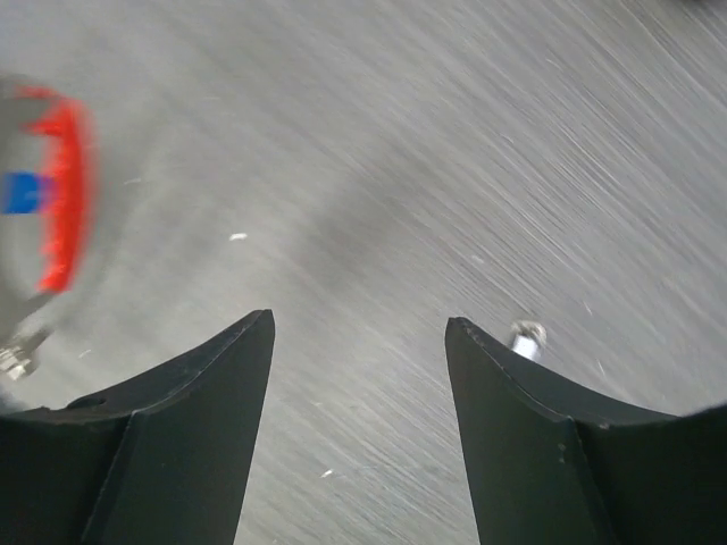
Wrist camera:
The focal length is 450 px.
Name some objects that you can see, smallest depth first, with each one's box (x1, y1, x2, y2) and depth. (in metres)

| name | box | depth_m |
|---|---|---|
| red plastic object | [19, 87, 95, 292] | 0.289 |
| blue object | [0, 171, 42, 215] | 0.295 |
| small metal object | [510, 320, 546, 362] | 0.336 |

